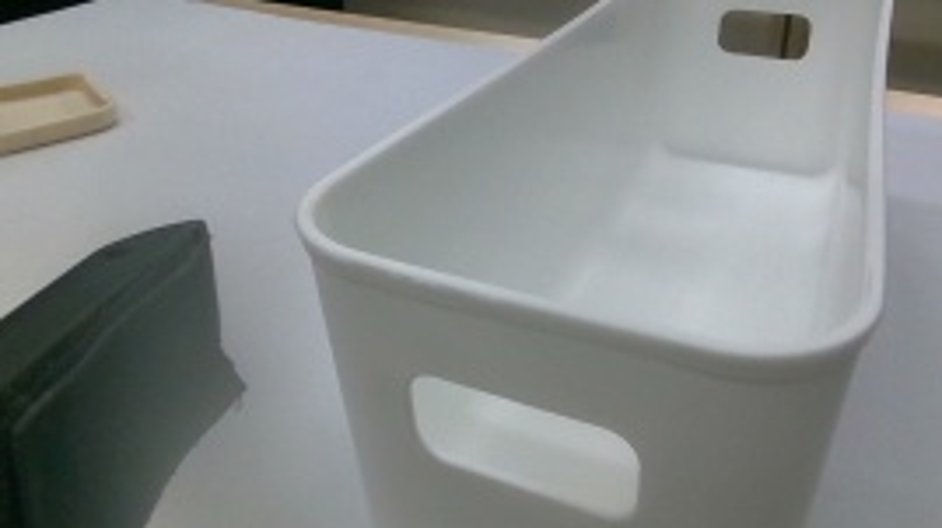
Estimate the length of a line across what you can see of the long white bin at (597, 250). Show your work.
True size ≈ 8.9 cm
Edges: (318, 277), (881, 297)
Apparent size = √((881 - 318)² + (297 - 277)²) = 563 px
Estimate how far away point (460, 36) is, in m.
0.644
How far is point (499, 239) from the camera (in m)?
0.225
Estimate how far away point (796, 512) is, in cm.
11.9
